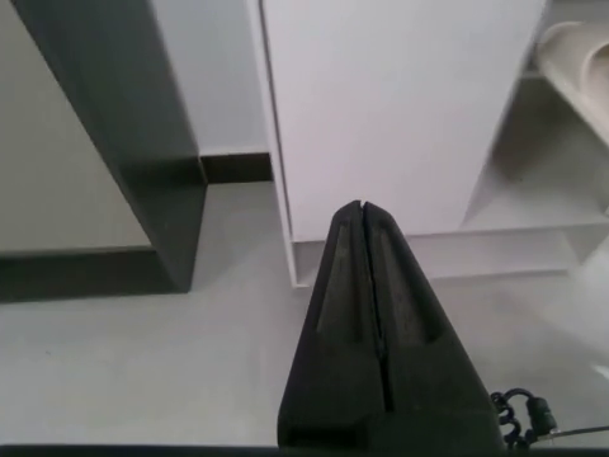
(1) How far is it from the spot at pixel 66,302 over to the floor near 114,368, in inches?
Solution: 5.9
(2) What distance separates the spot at pixel 275,314 from the spot at pixel 155,430, in inches?
Solution: 8.7
(3) Let me know how far beyond the spot at pixel 485,111 the spot at pixel 155,430 sits along the viewing direction. In inches, please.
Solution: 6.0
(4) Distance of the spot at pixel 88,271 from the lens, in inches?
Solution: 27.0
(5) How far is the floor near 114,368 from me, looking through this camera, in inches?
Solution: 23.8
(6) which of the spot at pixel 66,302 and the spot at pixel 456,225 does the camera see from farther away
Solution: spot at pixel 66,302
(7) Checking: how far is the spot at pixel 480,246 from my camera right now, in inches?
Solution: 25.4
